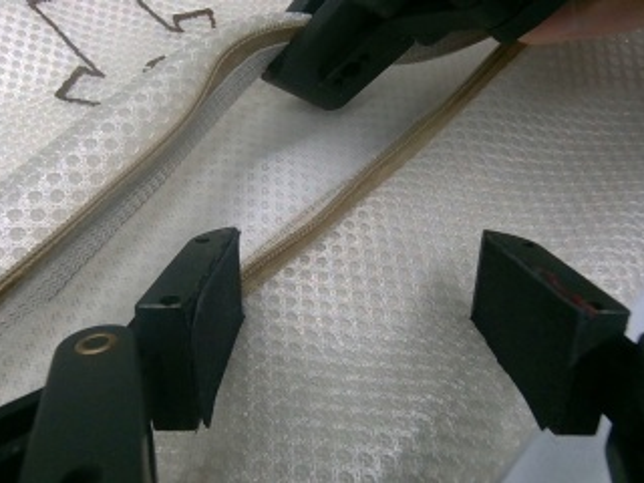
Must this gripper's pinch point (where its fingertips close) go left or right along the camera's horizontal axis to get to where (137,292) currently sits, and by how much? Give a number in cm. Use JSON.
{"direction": "left", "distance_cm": 4.9}

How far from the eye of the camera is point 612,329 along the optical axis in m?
0.064

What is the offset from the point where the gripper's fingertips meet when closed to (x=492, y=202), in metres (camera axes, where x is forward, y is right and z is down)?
(0.001, 0.036, -0.018)

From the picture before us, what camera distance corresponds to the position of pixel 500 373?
0.089 metres

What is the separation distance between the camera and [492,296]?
0.087 metres

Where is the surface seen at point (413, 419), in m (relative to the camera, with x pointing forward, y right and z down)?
(0.093, 0.019, 0.038)

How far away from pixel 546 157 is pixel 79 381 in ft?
0.423

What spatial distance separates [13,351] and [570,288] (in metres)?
0.102

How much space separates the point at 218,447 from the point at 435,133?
0.103 meters

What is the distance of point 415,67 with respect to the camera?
0.480 feet

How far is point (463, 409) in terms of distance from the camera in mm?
94

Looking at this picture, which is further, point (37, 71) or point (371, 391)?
point (37, 71)

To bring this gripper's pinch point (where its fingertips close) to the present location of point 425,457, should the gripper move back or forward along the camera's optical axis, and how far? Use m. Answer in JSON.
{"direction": "back", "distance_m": 0.024}

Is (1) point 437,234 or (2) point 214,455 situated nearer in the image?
(2) point 214,455

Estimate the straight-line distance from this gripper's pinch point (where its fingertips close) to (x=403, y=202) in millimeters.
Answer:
26

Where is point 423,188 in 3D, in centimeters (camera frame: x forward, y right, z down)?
(12.6, 2.9, -1.5)

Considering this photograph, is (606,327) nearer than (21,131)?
Yes

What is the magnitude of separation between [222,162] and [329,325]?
58mm

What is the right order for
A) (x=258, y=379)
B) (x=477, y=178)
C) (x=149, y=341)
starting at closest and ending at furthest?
(x=149, y=341), (x=258, y=379), (x=477, y=178)

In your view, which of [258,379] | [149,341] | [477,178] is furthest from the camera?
[477,178]

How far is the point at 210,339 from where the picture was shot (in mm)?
71

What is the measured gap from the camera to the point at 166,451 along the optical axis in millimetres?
79

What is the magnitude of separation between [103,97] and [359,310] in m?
0.110

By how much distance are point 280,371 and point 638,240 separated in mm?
100

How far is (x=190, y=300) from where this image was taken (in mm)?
65

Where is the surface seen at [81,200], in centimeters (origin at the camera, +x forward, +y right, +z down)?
(9.1, -5.1, -0.9)

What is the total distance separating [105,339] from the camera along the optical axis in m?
0.062
